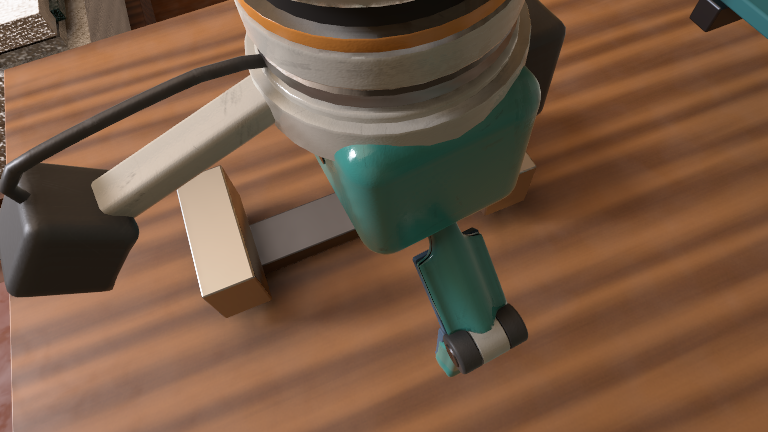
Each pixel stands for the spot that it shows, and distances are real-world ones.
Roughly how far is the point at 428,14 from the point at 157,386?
0.390 m

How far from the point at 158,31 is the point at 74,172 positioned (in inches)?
21.86

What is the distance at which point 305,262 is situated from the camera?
1.398 ft

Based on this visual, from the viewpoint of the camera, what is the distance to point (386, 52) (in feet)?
0.285

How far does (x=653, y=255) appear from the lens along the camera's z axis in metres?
0.410

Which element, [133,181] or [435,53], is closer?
[435,53]

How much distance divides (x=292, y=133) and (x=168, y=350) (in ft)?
1.138

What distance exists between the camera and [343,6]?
0.079 m

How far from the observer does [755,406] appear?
34.9cm

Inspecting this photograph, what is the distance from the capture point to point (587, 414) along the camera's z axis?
353 millimetres

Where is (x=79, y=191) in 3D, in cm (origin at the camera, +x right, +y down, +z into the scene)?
(-7.1, -0.6, 11.3)

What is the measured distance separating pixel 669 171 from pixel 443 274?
0.389 meters

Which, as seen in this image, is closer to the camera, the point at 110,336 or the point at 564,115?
the point at 110,336

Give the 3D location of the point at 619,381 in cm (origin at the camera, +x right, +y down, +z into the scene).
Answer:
(17.7, 12.5, 36.3)

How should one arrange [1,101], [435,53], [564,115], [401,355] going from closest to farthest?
[435,53]
[401,355]
[564,115]
[1,101]

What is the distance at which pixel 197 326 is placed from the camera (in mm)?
403

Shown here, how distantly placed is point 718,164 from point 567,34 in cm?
21.1

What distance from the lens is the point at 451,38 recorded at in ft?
0.286

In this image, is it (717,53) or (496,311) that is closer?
(496,311)

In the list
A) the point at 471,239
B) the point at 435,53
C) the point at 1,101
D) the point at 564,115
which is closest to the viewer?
the point at 435,53

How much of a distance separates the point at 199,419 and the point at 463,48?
14.52 inches

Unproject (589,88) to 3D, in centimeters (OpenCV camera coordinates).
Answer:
(21.5, -13.3, 50.4)

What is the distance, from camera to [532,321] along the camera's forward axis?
38.9 centimetres
